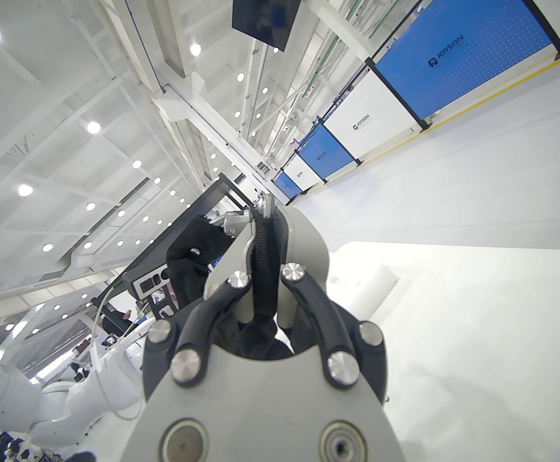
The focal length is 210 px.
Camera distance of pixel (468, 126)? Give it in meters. 1.809 m
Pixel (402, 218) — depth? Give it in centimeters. 164.1 cm
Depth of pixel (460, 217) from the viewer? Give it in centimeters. 117.8 cm
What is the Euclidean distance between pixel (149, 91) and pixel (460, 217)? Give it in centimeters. 466.1 cm
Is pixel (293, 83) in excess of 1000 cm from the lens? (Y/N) N
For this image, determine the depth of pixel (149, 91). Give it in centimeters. 361.0 cm
